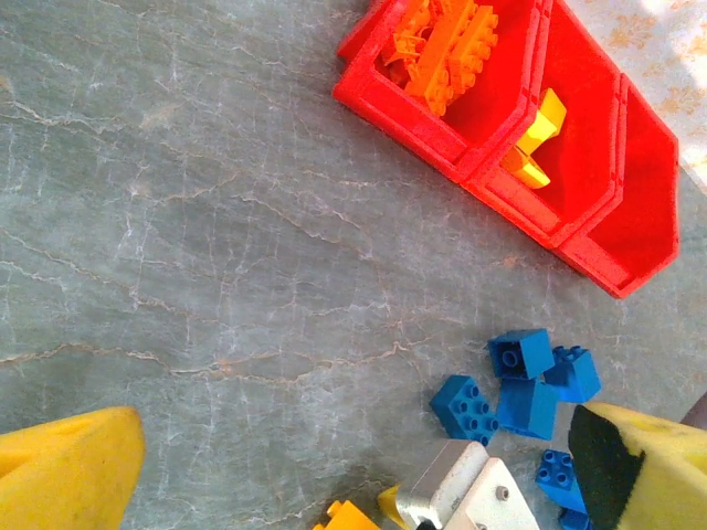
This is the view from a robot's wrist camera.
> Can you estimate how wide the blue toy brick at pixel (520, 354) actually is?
around 4.8 cm
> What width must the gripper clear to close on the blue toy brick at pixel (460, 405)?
around 3.6 cm
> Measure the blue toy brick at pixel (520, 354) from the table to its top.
around 3.2 cm
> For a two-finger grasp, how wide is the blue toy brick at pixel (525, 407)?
around 4.3 cm
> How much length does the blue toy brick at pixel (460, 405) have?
around 5.2 cm
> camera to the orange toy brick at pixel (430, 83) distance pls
around 31.1 cm
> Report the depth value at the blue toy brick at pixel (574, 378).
around 37.2 cm
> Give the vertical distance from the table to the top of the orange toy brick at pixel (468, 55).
around 6.1 cm
